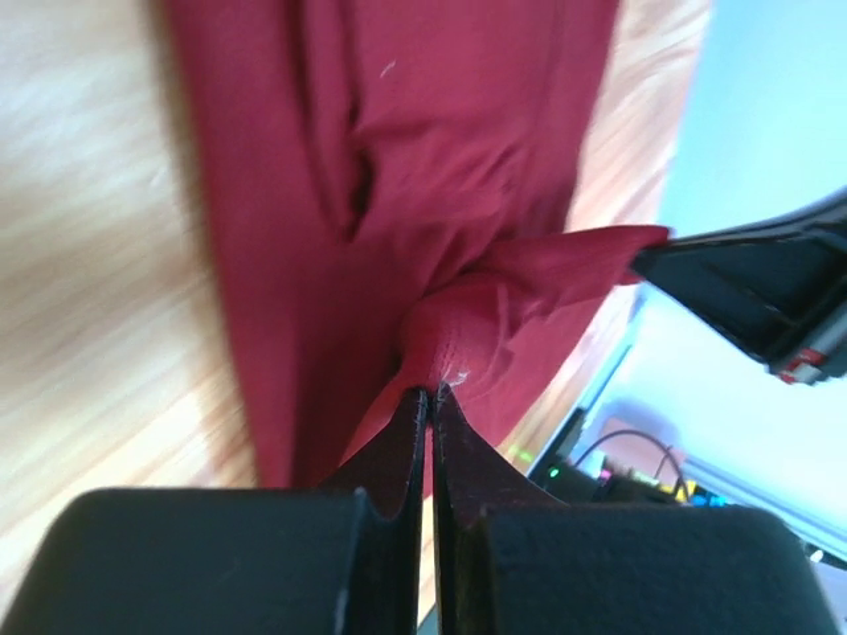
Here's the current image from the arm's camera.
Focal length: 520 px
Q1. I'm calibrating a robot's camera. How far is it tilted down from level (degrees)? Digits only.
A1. 30

